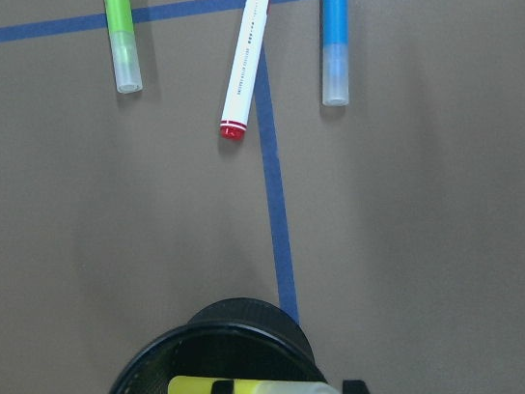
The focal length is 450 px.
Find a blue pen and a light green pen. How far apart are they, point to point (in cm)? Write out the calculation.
Blue pen: pixel (334, 77), depth ≈ 26.6 cm
Light green pen: pixel (127, 77), depth ≈ 27.2 cm
Gap across the image ≈ 12.4 cm
Depth gap = 27.2 - 26.6 = 0.6 cm
Total distance = √(gap across the image² + depth gap²) = √(12.4² + 0.6²) = 12.4 cm
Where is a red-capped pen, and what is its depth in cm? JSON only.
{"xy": [239, 94], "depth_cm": 26.3}
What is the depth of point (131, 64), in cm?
27.5
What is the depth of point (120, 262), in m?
0.263
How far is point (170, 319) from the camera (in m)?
0.256
